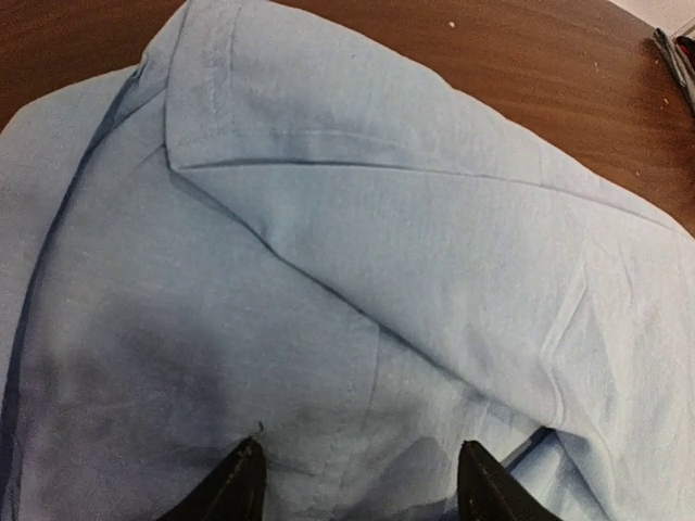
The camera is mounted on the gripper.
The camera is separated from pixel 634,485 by 12.1 centimeters.
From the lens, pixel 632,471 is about 12.3 centimeters away.
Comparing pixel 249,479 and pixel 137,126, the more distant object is pixel 137,126.
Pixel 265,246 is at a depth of 10.9 centimeters.
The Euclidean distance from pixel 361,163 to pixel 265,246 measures 4.3 centimeters.
